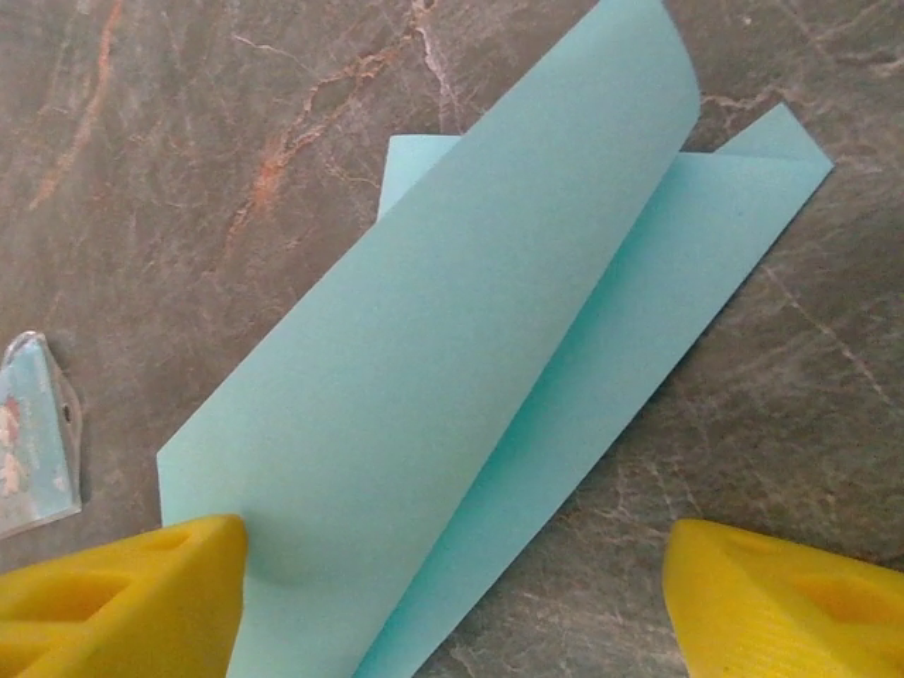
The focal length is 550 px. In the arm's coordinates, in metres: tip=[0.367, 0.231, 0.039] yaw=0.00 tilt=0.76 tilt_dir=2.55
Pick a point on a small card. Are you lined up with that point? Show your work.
Small card: at (28, 439)
Going straight down, the gripper lands at: (513, 512)
Offset right in the picture ≈ -0.271 m
Offset up in the picture ≈ -0.026 m (measured in the arm's xy plane; from this camera angle, the point appears above the landing spot)
Picture right, in the arm's axes = (cos(yaw), sin(yaw)) = (cos(0.00), sin(0.00)) = (1.000, 0.000)
Picture up, in the arm's axes = (-sin(yaw), cos(yaw)) = (0.000, 1.000)
Move = offset right * picture right + offset up * picture up = -0.271 * (1.000, 0.000) + (-0.026) * (0.000, 1.000) = (-0.271, -0.026) m
Goal = tip + move = (0.367, 0.231) + (-0.271, -0.026) = (0.096, 0.205) m
Length of the move = sqrt((-0.271)^2 + (-0.026)^2) = 0.272 m
Lined up (within 0.02 m)? 0.272 >= 0.02, so no
